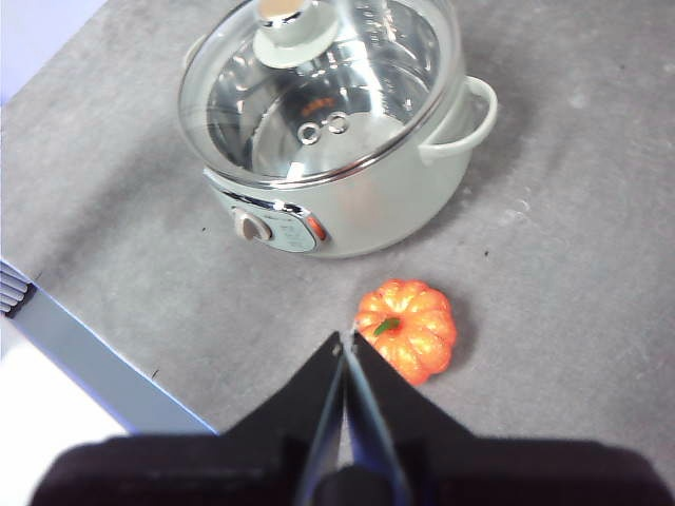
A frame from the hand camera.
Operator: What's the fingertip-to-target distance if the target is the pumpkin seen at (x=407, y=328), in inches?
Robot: 9.1
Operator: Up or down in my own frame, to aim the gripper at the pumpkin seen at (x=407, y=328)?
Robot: down
